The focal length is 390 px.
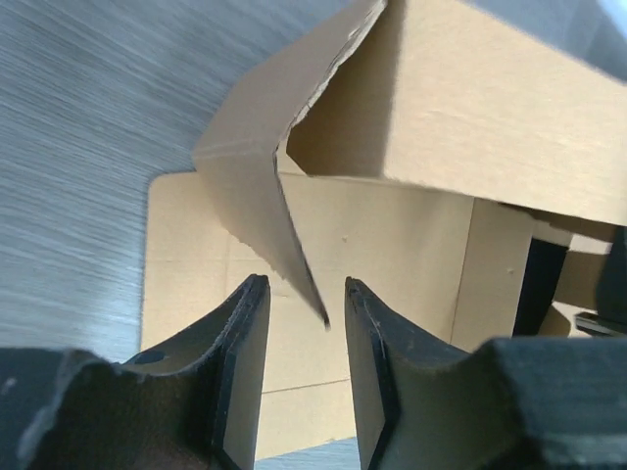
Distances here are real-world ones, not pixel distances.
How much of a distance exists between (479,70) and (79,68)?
0.721 ft

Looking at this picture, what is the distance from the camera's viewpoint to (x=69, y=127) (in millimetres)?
228

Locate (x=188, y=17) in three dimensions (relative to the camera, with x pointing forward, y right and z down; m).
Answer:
(0.246, -0.081, -0.142)

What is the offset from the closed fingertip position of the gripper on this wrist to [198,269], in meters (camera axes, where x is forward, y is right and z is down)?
(0.128, -0.080, 0.005)

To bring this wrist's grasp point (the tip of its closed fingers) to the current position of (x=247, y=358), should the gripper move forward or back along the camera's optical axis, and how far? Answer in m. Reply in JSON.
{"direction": "back", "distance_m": 0.051}

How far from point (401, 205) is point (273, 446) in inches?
9.46

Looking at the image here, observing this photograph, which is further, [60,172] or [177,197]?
[177,197]

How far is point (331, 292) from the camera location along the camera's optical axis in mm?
332

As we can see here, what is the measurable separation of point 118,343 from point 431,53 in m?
0.26

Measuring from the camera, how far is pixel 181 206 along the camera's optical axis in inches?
10.41

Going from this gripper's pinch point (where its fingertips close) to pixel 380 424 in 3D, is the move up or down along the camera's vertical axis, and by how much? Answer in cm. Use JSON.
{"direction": "down", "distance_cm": 1.8}

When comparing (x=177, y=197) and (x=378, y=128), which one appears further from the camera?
(x=177, y=197)

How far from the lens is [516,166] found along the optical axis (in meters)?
0.15

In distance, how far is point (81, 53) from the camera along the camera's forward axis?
224mm

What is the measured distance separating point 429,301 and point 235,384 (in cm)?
33.4

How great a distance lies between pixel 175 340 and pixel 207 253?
200mm

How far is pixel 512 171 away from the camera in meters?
0.15

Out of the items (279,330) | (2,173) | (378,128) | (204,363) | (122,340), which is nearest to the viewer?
(204,363)

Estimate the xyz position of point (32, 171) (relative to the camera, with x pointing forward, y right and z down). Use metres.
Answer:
(0.224, -0.166, -0.038)

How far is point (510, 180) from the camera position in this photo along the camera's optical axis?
0.479 feet

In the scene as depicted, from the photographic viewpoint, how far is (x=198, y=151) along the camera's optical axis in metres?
0.24

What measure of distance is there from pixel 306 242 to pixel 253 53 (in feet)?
0.48

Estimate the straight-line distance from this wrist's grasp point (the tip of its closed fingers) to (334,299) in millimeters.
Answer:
190

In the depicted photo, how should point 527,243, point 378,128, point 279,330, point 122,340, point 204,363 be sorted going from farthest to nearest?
point 527,243
point 279,330
point 122,340
point 378,128
point 204,363

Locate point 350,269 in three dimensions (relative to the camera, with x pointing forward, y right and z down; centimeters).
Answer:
(33.7, 3.1, 2.8)

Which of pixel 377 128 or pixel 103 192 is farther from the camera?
pixel 103 192

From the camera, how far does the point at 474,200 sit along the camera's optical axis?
394mm
